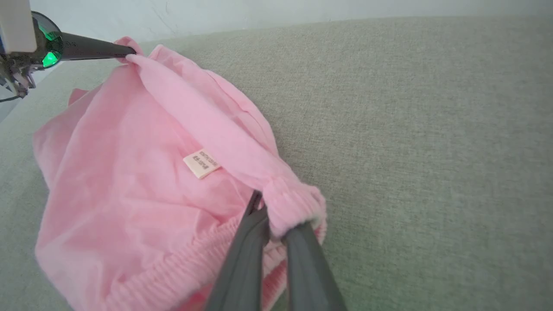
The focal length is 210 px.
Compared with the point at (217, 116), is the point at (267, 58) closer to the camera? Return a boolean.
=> False
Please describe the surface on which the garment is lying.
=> The garment lies on a plain, greyish-green surface.
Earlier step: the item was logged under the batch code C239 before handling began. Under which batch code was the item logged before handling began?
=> The item was logged under batch code C239.
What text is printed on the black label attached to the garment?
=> The label is pale, not black.
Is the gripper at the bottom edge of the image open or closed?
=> Mostly closed, at the fabric.
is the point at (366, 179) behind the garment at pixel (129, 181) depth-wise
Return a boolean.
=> False
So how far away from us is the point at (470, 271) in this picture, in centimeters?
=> 9.1 centimetres.
